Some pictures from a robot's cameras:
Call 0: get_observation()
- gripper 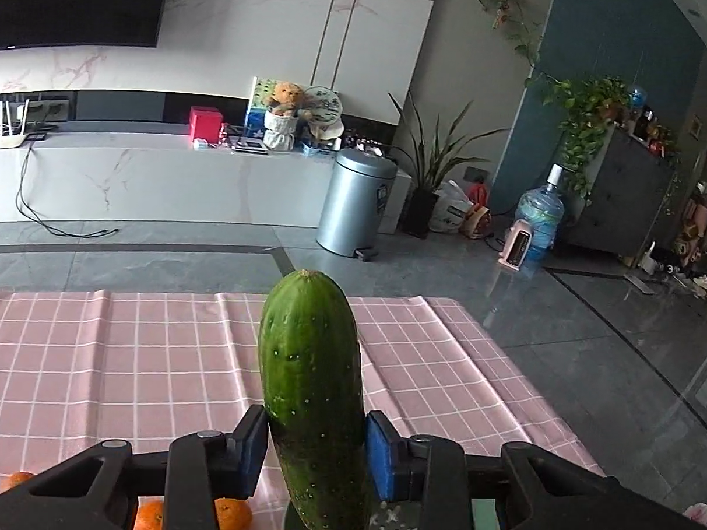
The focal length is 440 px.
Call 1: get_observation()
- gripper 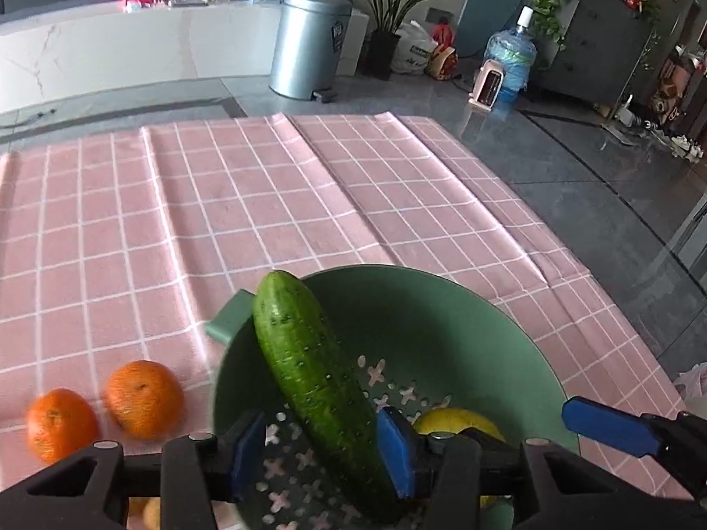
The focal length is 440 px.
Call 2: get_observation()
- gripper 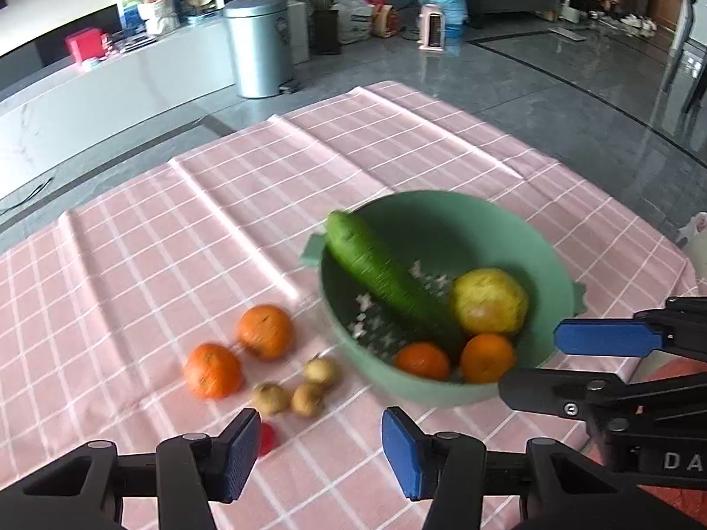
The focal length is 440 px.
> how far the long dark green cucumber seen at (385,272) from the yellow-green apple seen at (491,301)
Approx. 3.4 in
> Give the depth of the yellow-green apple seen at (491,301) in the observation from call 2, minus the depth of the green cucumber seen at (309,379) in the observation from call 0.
7.6 in
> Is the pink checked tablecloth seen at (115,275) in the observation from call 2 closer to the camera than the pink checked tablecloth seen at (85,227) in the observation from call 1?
No
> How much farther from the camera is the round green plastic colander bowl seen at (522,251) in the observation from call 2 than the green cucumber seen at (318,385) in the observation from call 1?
5.8 in
